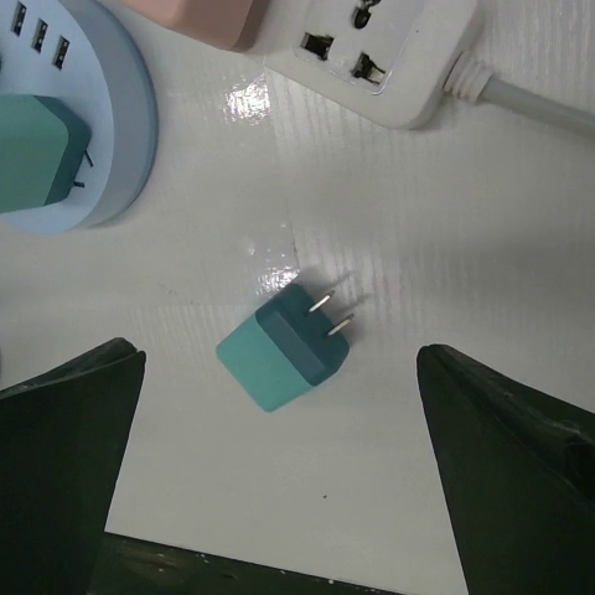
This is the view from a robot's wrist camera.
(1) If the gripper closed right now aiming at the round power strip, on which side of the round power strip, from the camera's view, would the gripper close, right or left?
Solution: Right.
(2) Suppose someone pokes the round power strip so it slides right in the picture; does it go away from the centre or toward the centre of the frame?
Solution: Toward the centre.
